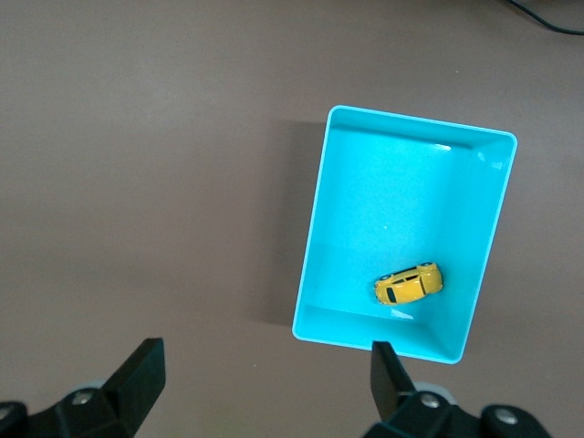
gripper aperture needed for the yellow beetle car at (409,284)?
1. 7.0 cm 2. 4.8 cm
-> 2
Next: overall length of the yellow beetle car at (409,284).
1. 10.6 cm 2. 5.1 cm 3. 2.5 cm 4. 21.8 cm
-> 1
Could you estimate how far the yellow beetle car at (409,284) is from the camera?
1. 91.7 cm 2. 53.9 cm 3. 156.0 cm
-> 2
